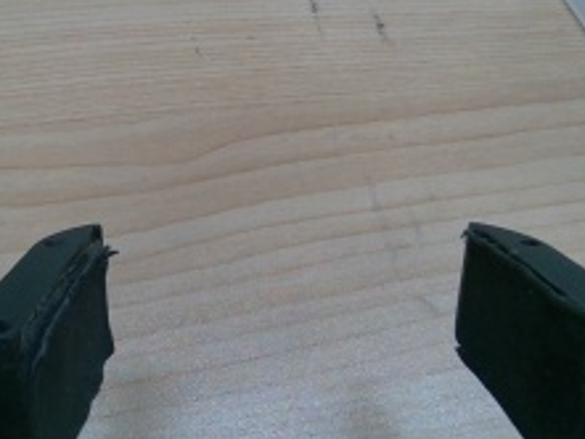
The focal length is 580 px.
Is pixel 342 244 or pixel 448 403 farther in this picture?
pixel 342 244

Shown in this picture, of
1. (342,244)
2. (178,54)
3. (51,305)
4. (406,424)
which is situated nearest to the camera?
(51,305)

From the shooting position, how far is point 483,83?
0.19 metres

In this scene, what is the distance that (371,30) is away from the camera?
0.20 metres

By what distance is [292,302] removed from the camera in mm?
143

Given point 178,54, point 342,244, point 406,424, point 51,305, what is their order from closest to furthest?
point 51,305
point 406,424
point 342,244
point 178,54

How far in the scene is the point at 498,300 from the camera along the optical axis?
90 millimetres

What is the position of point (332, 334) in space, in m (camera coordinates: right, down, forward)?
(0.009, 0.028, 0.139)

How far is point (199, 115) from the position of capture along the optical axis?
0.17 m

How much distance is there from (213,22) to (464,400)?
0.468 feet

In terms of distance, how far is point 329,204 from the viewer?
0.16 metres

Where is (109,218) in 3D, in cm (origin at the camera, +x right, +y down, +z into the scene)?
(-4.9, 0.0, 15.0)

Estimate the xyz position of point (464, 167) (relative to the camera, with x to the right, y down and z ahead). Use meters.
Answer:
(0.049, -0.015, 0.174)

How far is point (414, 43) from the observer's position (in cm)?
20.2

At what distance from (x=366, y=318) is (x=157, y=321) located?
5.1 cm

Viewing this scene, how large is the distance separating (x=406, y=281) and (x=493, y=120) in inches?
2.64

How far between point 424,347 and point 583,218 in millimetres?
64

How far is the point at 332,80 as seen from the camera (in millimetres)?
188

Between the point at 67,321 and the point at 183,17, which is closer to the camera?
the point at 67,321

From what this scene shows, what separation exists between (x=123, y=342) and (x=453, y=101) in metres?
0.12

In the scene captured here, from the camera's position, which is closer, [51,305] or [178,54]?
[51,305]

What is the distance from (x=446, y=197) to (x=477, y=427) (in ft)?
0.21

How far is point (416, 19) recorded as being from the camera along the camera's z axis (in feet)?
0.69
